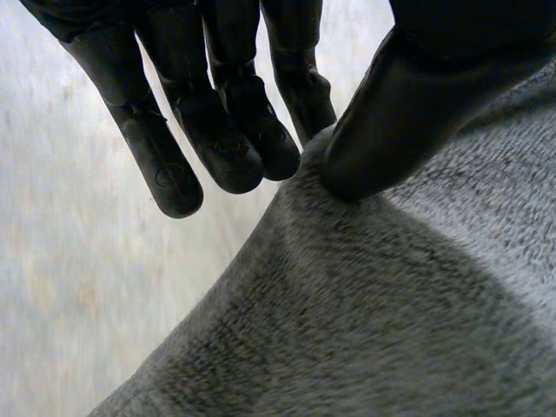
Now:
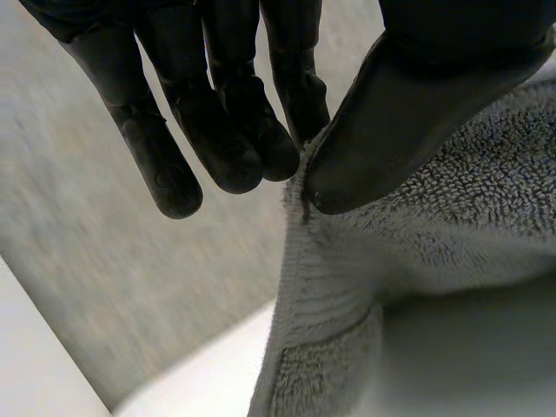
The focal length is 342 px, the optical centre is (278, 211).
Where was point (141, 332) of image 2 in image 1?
out of view
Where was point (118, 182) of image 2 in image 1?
[21, 389]
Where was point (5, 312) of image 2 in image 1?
out of view
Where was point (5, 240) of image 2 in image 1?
out of view
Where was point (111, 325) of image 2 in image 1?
out of view
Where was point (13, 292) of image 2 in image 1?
out of view
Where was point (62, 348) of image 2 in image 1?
out of view
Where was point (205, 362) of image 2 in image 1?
out of view
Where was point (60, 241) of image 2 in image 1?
out of view
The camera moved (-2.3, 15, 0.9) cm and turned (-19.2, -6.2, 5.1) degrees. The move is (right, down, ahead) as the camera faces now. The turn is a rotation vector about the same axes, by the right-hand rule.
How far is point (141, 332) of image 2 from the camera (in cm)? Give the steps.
Match in image 1: out of view, so can't triangulate
Depth by eye ≈ 57.0 cm
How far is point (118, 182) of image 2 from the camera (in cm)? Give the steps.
Match in image 1: (21, 389)
Lens distortion: small
Corrected for the turn = (21, 389) rotated by (19.2, 6.2, -5.1) degrees = (107, 271)
Parallax in y = 271 − 182 = 89 px
Pixels from centre = 271 − 211 = 60 px
Depth = (focal length × move down − pixels from centre × move ahead) / parallax = (342 × 15 − 60 × 0.9) / 89 = (5130 − 54) / 89 = 5076 / 89 = 57.0 cm
